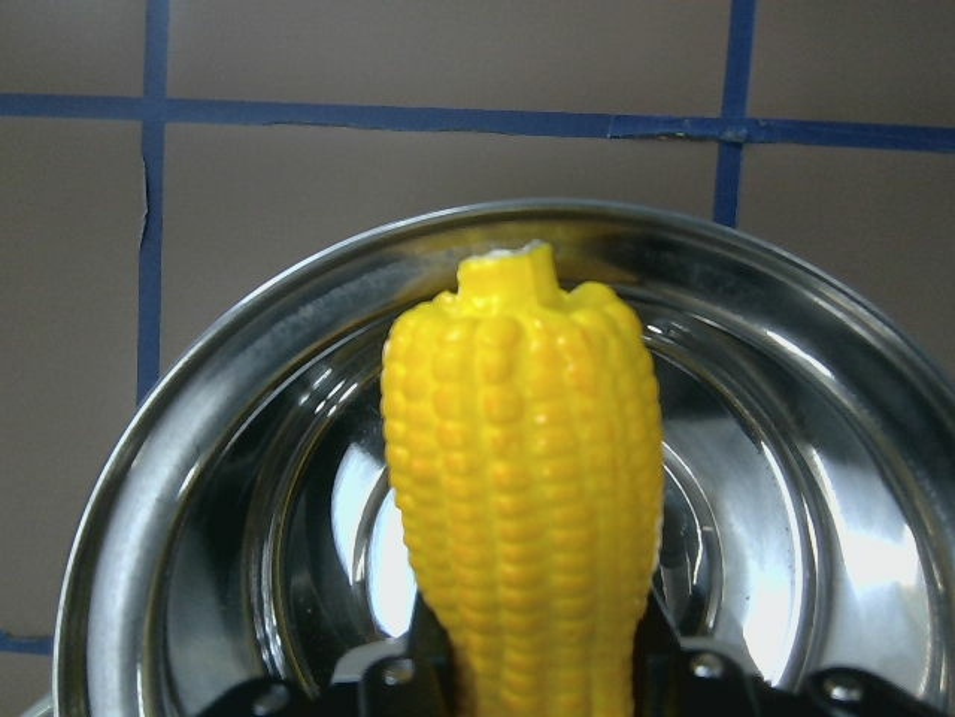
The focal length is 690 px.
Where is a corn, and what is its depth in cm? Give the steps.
Location: (523, 407)
Edge pixels: (391, 479), (661, 479)
Size in pixels = 661 - 391 = 270 px
Real size ≈ 5.2 cm
Distance from the camera = focal length · real size / size in pixels = 690 · 5.2 / 270 = 13.3 cm
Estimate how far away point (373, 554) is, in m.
0.255
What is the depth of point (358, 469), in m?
0.248
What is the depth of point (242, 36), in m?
0.288
